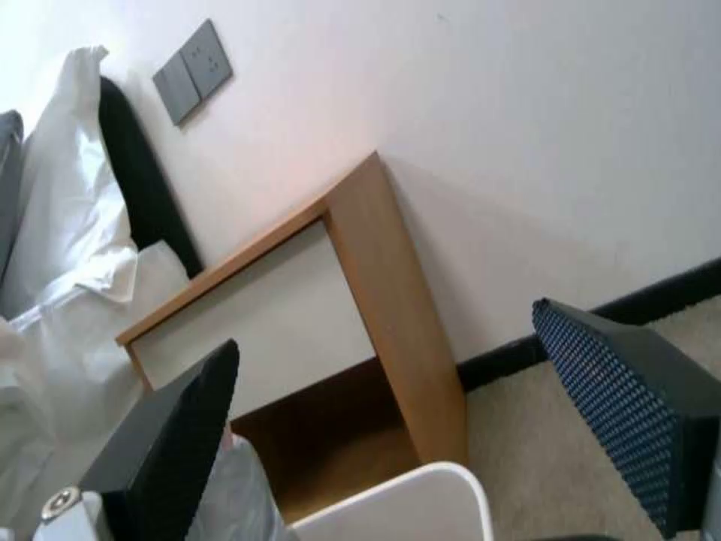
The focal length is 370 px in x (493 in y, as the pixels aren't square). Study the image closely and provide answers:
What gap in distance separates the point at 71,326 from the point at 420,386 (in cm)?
56.7

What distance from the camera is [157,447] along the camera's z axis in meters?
0.082

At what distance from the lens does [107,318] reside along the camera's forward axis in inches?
24.73

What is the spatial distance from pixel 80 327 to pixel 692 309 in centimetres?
105.7

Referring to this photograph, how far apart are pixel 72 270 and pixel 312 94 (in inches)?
20.00

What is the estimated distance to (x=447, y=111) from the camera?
66.4 cm

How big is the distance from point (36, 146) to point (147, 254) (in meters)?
0.236

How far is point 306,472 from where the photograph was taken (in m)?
0.720

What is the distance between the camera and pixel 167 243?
836 millimetres

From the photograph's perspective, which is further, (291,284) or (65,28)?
(65,28)

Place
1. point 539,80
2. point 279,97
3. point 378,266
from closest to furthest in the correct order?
1. point 378,266
2. point 539,80
3. point 279,97

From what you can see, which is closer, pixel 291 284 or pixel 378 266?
pixel 291 284

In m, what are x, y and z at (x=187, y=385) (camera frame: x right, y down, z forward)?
(-0.047, 0.023, 0.099)

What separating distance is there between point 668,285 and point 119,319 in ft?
3.231

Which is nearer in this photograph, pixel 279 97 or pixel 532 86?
pixel 532 86

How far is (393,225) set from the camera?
2.180 feet

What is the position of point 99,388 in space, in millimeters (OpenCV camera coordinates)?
(-418, 137, 575)

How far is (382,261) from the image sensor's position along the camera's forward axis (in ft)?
1.815

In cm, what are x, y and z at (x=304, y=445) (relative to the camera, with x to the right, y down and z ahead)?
(-12.4, 27.8, 78.7)

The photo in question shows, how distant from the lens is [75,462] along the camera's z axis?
1.702 feet

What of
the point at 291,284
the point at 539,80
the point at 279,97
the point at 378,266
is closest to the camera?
the point at 291,284

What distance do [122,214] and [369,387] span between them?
0.582 m

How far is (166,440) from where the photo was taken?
0.085 metres
